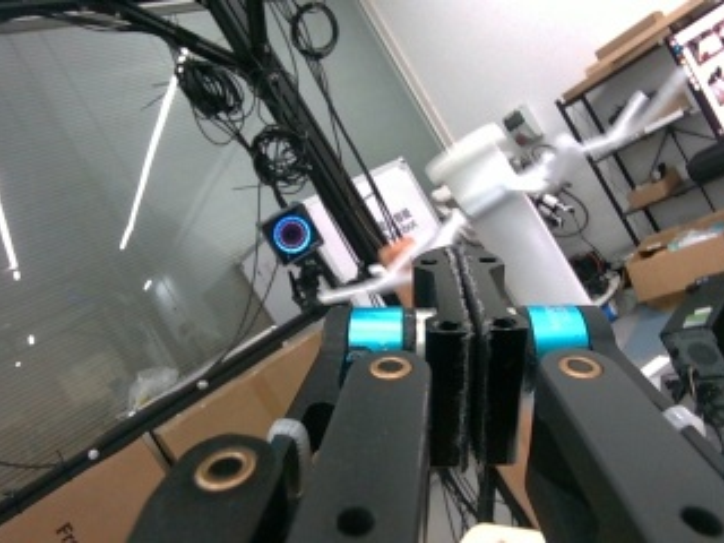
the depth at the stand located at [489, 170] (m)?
0.136 m
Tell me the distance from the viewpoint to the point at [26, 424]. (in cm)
233.2 cm
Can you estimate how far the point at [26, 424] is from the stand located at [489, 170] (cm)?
277.7 cm
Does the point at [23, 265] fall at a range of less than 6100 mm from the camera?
yes
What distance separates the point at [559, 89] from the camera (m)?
2.955 m
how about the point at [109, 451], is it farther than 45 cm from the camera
yes
